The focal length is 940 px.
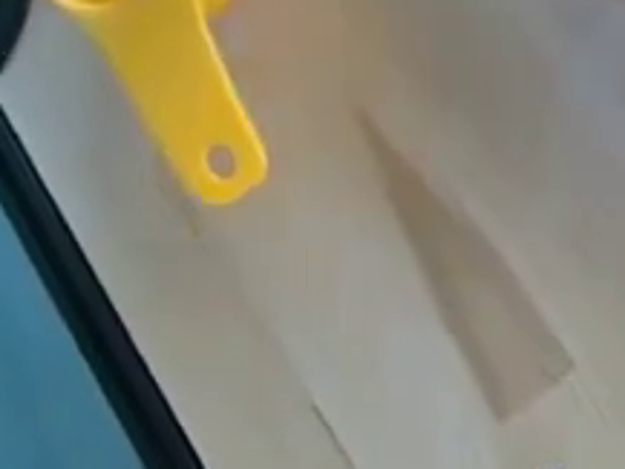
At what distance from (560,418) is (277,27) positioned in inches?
6.75

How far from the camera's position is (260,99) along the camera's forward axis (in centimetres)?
35.1

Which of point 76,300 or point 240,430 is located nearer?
point 240,430

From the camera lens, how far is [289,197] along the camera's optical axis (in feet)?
1.112

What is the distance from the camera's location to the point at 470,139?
0.996 ft

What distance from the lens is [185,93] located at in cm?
32.6

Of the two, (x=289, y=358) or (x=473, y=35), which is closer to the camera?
(x=473, y=35)

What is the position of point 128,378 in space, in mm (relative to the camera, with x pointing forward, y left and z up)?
(367, 66, -54)

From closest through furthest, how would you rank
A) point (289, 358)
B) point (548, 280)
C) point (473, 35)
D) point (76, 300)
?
point (548, 280)
point (473, 35)
point (289, 358)
point (76, 300)

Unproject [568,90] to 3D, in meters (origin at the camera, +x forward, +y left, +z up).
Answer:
(0.287, -0.079, 0.045)

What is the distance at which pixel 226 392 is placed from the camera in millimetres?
342

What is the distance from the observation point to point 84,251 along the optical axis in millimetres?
387

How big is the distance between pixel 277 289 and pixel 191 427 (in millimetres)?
60

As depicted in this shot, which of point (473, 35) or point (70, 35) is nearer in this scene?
point (473, 35)

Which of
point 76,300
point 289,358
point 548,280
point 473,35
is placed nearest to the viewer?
point 548,280

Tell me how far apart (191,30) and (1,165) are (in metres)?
0.134

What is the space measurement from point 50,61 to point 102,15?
0.265ft

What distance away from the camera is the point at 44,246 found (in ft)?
1.308

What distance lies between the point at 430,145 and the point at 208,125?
0.072m

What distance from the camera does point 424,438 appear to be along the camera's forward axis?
29.7cm

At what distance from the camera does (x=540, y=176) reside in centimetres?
28.8

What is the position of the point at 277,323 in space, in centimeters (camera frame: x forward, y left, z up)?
(33.5, 1.1, -3.1)

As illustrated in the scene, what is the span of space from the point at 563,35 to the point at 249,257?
0.133m
